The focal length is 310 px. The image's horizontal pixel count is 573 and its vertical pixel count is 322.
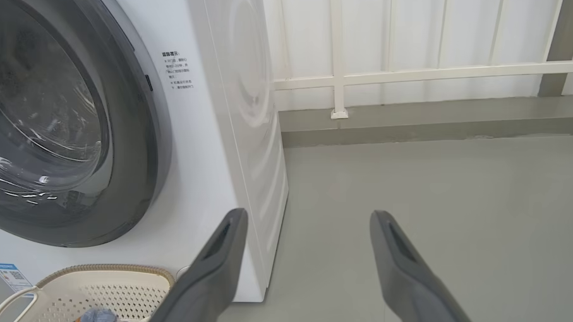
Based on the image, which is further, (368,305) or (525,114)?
(525,114)

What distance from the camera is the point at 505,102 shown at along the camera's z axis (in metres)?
1.128

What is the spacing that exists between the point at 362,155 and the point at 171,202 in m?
0.728

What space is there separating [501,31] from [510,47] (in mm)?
82

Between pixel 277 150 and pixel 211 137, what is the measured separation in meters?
0.347

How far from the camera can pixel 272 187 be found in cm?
69.8

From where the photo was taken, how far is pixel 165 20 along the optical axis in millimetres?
353

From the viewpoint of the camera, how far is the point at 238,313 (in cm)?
58.0

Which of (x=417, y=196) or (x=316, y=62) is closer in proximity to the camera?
(x=417, y=196)

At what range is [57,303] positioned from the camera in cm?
56.1

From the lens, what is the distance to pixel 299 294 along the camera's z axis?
59.7 centimetres

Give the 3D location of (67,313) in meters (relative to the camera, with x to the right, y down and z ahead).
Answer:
(-0.406, 0.284, 0.573)

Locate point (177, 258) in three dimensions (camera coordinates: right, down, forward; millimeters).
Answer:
(-188, 169, 538)

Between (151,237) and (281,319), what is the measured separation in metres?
0.270

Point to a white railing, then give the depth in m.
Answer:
(464, 70), 1.039 m

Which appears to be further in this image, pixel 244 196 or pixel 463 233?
pixel 463 233

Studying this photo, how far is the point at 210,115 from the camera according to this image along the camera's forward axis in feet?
1.317

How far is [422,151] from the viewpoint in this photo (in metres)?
1.030
